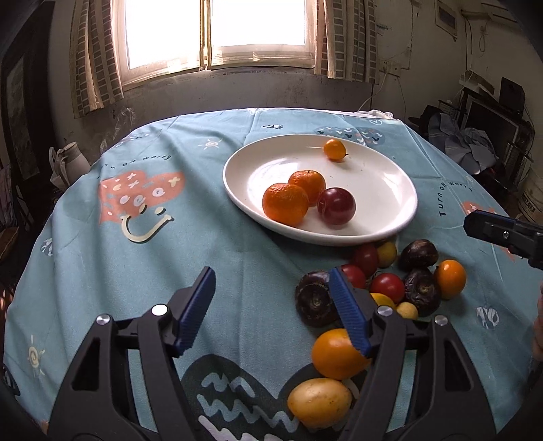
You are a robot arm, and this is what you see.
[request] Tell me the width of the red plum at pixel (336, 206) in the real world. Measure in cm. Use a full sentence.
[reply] For the red plum at pixel (336, 206), the width is 4.0 cm.
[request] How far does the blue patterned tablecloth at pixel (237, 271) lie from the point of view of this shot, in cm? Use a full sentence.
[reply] From the viewpoint of this photo, the blue patterned tablecloth at pixel (237, 271) is 18.2 cm away.
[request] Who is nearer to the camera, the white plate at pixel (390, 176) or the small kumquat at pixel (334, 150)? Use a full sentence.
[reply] The white plate at pixel (390, 176) and the small kumquat at pixel (334, 150) differ in depth, and the closer of them is the white plate.
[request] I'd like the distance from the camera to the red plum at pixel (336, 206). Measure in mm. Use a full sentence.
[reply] The distance from the camera to the red plum at pixel (336, 206) is 197 mm.
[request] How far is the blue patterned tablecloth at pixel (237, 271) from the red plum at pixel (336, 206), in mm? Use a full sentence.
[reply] The Euclidean distance from the blue patterned tablecloth at pixel (237, 271) to the red plum at pixel (336, 206) measures 112 mm.
